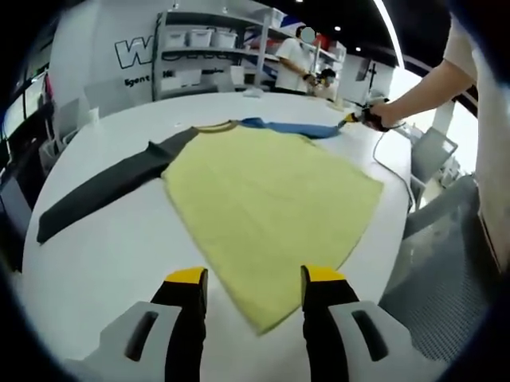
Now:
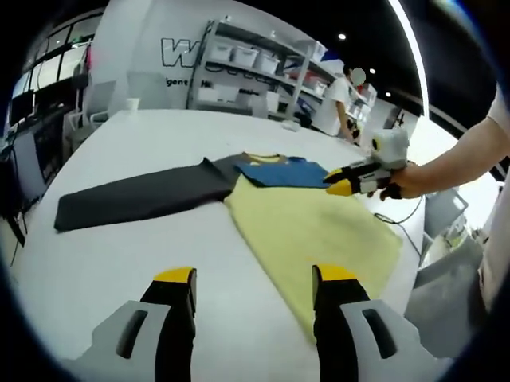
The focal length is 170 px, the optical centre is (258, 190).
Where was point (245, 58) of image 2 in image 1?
[201, 39]
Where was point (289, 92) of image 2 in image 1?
[253, 62]
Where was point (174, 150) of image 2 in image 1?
[127, 144]
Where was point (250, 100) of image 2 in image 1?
[215, 78]
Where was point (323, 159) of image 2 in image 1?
[285, 116]
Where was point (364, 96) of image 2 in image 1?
[333, 53]
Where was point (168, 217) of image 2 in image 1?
[114, 203]
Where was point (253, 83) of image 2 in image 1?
[215, 61]
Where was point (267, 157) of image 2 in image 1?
[217, 125]
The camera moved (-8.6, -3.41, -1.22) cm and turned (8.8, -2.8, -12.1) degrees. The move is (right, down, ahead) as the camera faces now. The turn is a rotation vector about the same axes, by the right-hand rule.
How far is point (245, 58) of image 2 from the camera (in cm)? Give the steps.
Same point in image 1: (201, 39)
Lens distortion: too large to triangulate
Depth by eye ≈ 163.8 cm
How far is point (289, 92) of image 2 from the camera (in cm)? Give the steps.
Same point in image 1: (253, 62)
Lens distortion: too large to triangulate
Depth by eye ≈ 283.4 cm
